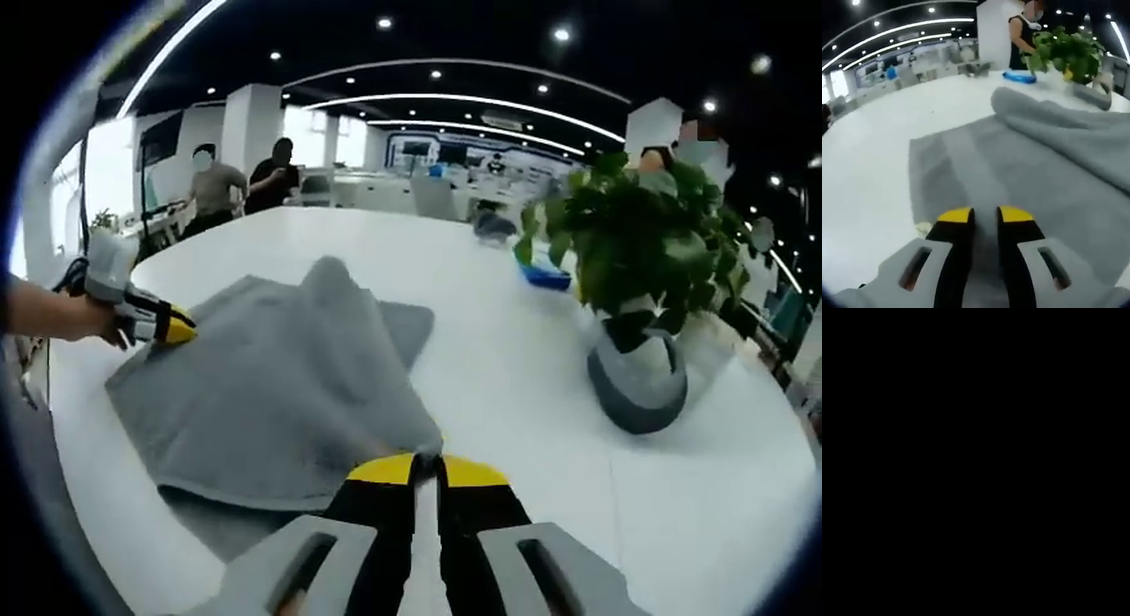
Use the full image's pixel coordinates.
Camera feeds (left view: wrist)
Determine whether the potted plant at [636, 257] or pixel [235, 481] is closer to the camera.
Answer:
pixel [235, 481]
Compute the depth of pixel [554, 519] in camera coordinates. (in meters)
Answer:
0.143 m
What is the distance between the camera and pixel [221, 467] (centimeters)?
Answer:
13.9 cm
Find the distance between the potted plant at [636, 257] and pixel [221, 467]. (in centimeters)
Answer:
42.9 cm
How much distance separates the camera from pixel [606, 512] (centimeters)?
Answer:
14.0 cm
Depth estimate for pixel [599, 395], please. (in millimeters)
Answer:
254 mm
